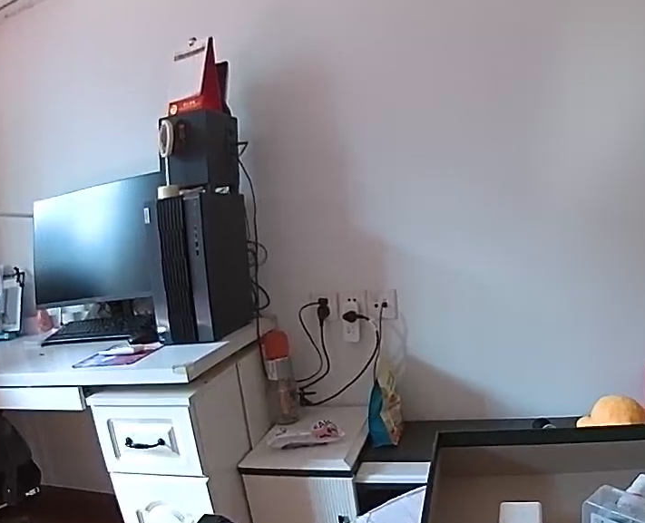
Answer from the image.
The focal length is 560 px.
Q: Which one is more in the foreground, the white desk located at (58, 364) or the white block located at (521, 518)?
A: white block
Q: distance from camera to point (613, 406), in m? Just the number.
A: 1.18
Q: What's the difference between how far point (462, 306) is and how far point (415, 460) is from the camera, in m? Just the number.
A: 0.21
